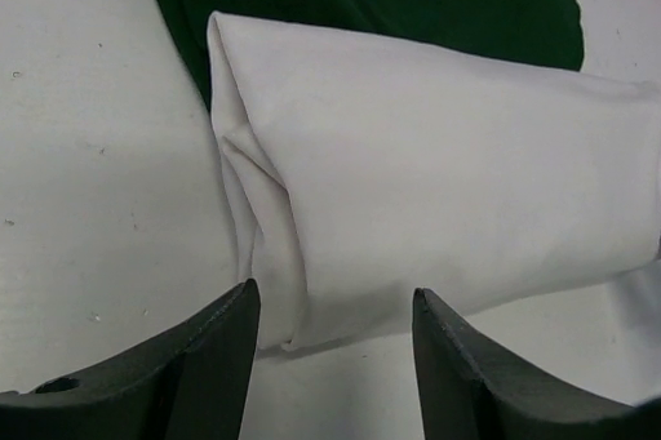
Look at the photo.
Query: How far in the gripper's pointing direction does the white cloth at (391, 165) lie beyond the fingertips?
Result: 46 millimetres.
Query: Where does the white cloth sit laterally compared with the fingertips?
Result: Right: 18 millimetres.
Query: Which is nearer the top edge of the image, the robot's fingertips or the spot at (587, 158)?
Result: The spot at (587, 158).
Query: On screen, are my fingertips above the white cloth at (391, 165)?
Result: No.
